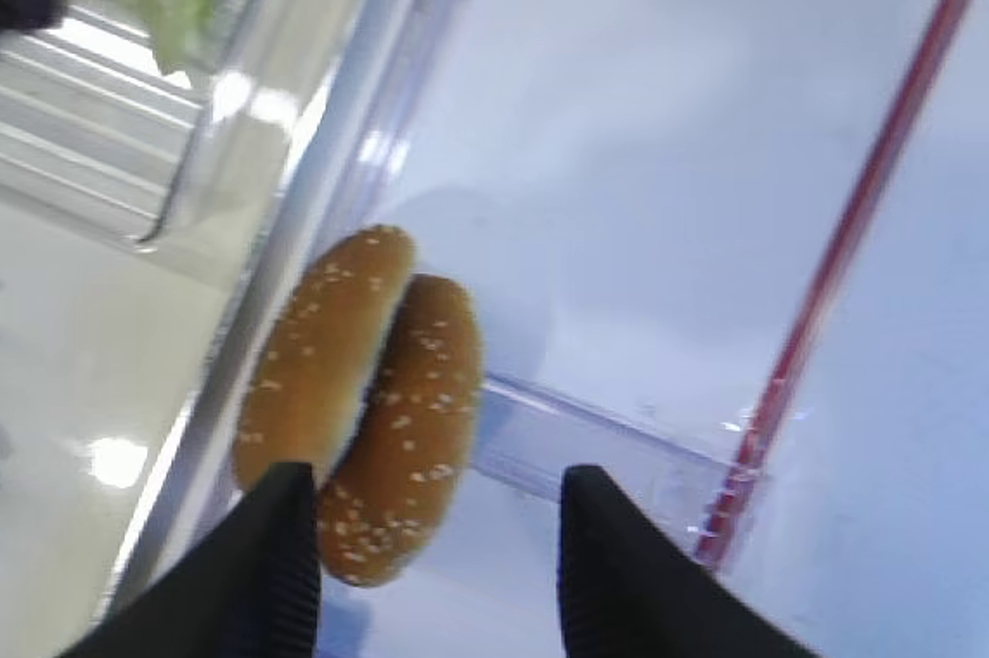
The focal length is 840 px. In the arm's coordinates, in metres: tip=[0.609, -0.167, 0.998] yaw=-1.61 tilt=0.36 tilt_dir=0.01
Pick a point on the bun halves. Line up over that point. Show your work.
Bun halves: at (366, 425)
Going straight down, the gripper lands at: (442, 418)
Error right in the image ≈ -0.020 m
Error up in the image ≈ -0.003 m
Image right, in the arm's axes = (cos(yaw), sin(yaw)) = (cos(-1.61), sin(-1.61)) = (-0.039, -0.999)
Image up, in the arm's axes = (-sin(yaw), cos(yaw)) = (0.999, -0.039)
Move = error right × image right + error up × image up = -0.020 × (-0.039, -0.999) + (-0.003) × (0.999, -0.039) = (-0.002, 0.020) m
Goal = tip + move = (0.609, -0.167) + (-0.002, 0.020) = (0.607, -0.147) m
Distance to move = √((-0.002)² + 0.020²) = 0.02010 m
Lined up already (within 0.02 m)? 0.02010 ≥ 0.02, so no
